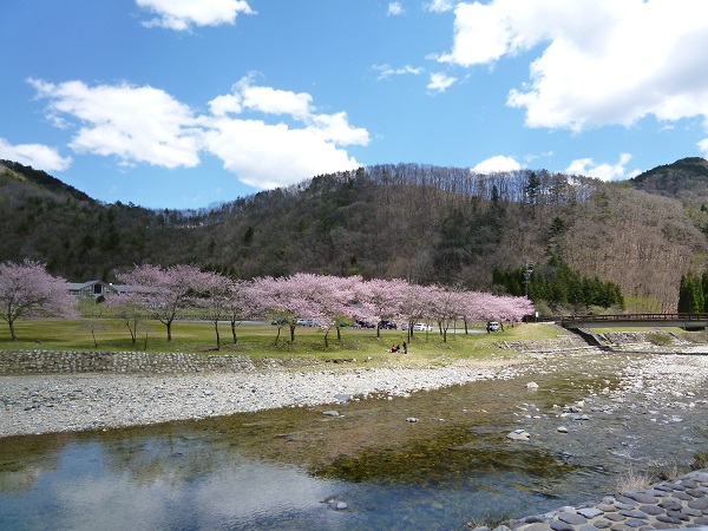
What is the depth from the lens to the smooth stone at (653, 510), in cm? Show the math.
Opposite edges: (639, 507), (664, 512)
True size across the view: about 38.9 cm
Size in pixels = sqrt((664 - 639)^2 + (512 - 507)^2) = 25 px
Focal length: about 460 px
Depth = focal length * true size / size in pixels = 460 * 38.9 / 25 = 715.8 cm
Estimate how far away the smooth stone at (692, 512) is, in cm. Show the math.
Opposite edges: (681, 511), (706, 513)
True size across the view: about 36.2 cm
Size in pixels = sqrt((706 - 681)^2 + (513 - 511)^2) = 25 px
Depth = focal length * true size / size in pixels = 460 * 36.2 / 25 = 666.1 cm
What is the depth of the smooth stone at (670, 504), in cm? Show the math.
Opposite edges: (659, 503), (682, 507)
True size across the view: about 37.0 cm
Size in pixels = sqrt((682 - 659)^2 + (507 - 503)^2) = 23 px
Depth = focal length * true size / size in pixels = 460 * 37.0 / 23 = 740.0 cm
